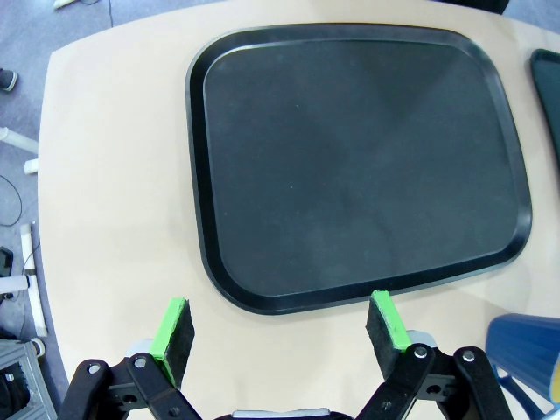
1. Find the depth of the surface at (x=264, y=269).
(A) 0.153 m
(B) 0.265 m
B
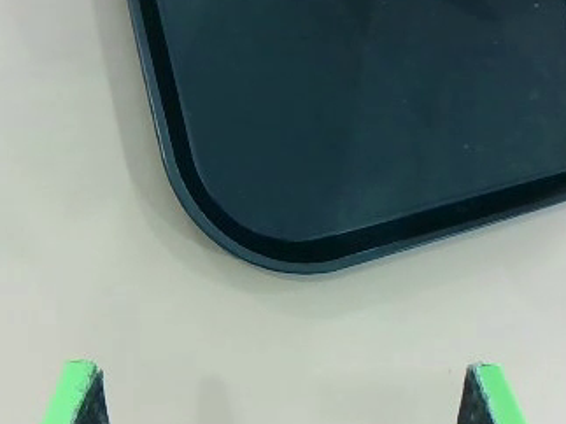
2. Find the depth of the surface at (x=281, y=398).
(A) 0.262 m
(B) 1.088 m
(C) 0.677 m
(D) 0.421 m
A
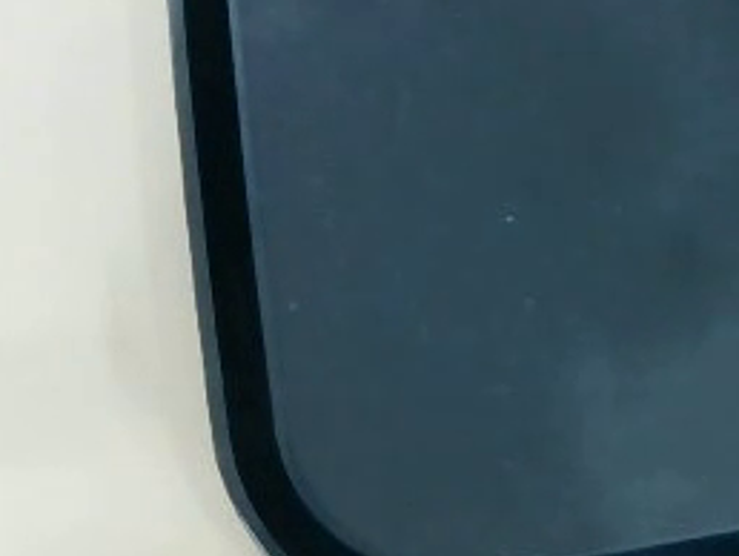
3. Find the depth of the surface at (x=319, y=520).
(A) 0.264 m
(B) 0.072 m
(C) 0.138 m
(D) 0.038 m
A
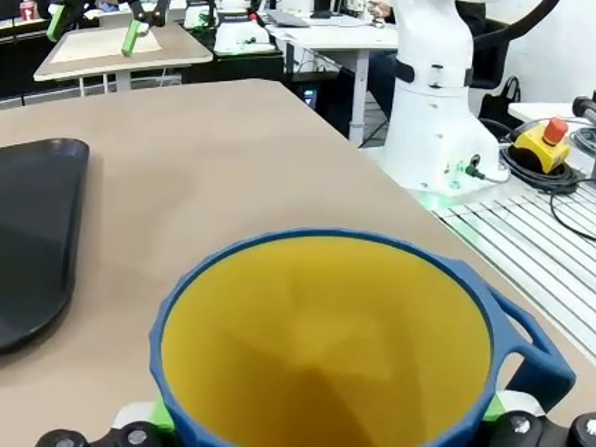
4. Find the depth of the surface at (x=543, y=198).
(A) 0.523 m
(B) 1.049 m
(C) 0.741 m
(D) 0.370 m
C
